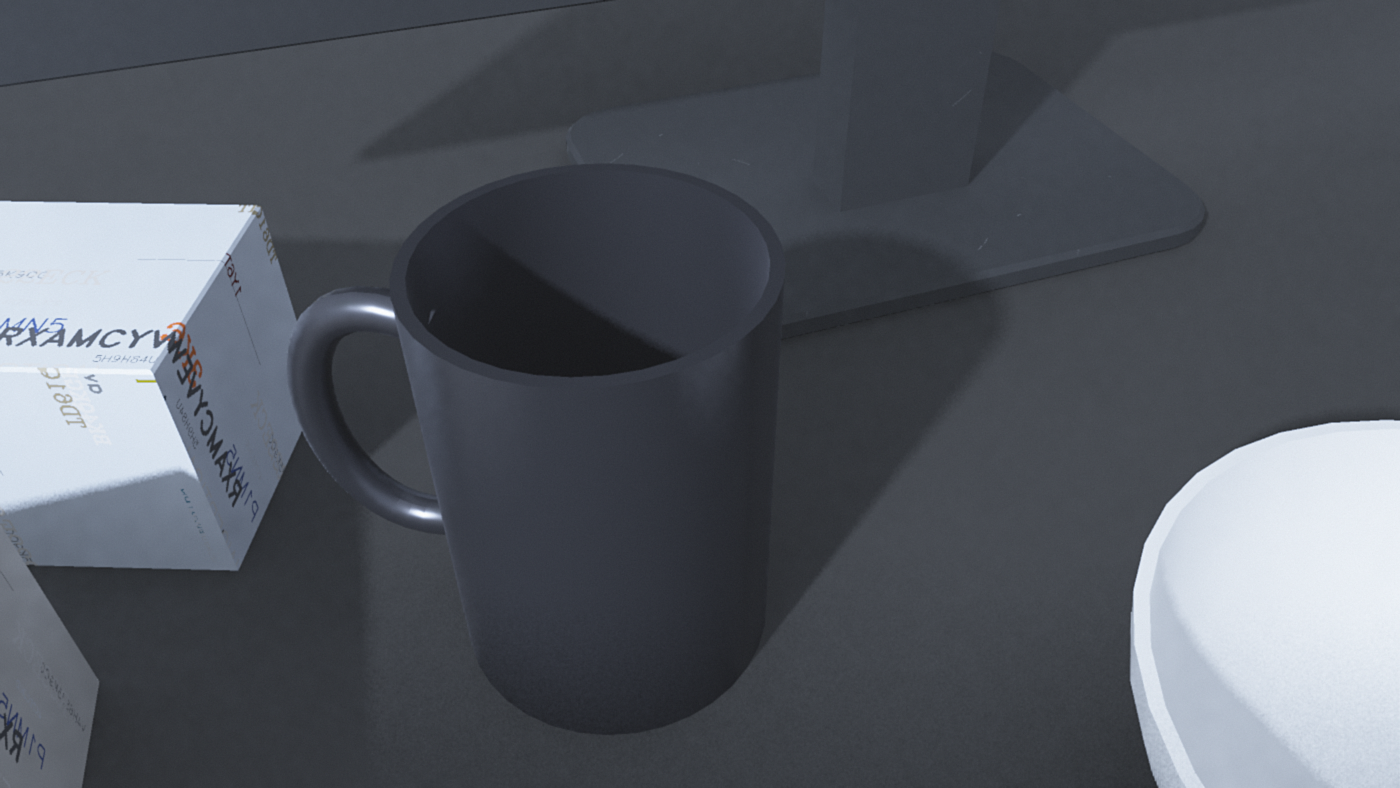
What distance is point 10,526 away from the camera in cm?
28.6

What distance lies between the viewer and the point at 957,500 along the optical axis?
1.029 ft

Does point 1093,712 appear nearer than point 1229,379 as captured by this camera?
Yes

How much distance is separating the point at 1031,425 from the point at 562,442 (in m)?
0.19

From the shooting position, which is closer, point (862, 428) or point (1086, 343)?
point (862, 428)

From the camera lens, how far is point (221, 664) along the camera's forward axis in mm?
273

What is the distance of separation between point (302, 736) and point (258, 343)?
0.11 m

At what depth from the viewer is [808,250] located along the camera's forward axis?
0.39 metres

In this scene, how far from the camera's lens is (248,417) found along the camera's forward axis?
299 millimetres

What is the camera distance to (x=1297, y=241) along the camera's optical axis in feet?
1.36

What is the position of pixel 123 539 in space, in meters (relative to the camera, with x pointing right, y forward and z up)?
(-0.152, 0.288, -0.038)

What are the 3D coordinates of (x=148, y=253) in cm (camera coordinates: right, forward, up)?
(-14.4, 28.5, 3.7)

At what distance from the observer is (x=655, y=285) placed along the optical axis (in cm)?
26.1

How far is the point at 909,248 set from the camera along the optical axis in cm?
39.4

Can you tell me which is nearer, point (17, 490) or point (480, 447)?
point (480, 447)

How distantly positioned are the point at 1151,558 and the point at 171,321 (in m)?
0.23

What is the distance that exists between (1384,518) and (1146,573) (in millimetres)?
86
